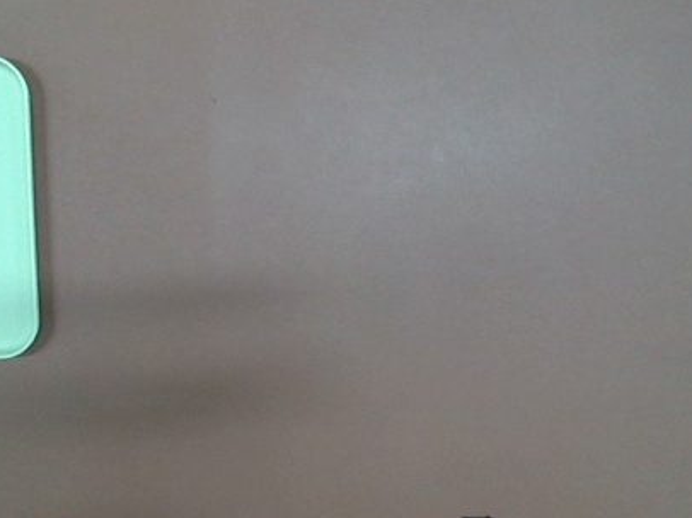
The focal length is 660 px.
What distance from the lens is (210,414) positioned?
59.6 cm

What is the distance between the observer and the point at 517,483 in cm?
61.5

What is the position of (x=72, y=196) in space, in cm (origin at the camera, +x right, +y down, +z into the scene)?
(-24.3, -5.5, 57.5)

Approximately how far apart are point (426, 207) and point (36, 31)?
371mm

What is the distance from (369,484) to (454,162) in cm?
30.4

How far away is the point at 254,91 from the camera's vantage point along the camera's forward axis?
22.64 inches

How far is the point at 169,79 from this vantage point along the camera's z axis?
57.0 cm

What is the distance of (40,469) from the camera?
592mm

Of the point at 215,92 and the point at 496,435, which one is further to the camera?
the point at 496,435

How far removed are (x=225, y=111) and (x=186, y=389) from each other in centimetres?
25.2

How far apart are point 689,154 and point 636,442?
265 millimetres

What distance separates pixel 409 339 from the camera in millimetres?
599

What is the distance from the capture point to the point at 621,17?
585mm

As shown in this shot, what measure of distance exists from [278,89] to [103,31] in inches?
6.26

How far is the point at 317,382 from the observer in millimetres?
599

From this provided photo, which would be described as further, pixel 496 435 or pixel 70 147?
pixel 496 435

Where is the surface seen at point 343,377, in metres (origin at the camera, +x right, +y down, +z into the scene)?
(-0.003, 0.108, 0.599)

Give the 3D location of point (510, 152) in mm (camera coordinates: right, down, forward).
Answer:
(143, -93, 590)

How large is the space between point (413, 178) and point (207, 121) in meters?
0.187

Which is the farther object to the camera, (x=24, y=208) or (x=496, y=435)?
(x=496, y=435)

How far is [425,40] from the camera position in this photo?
0.578 metres
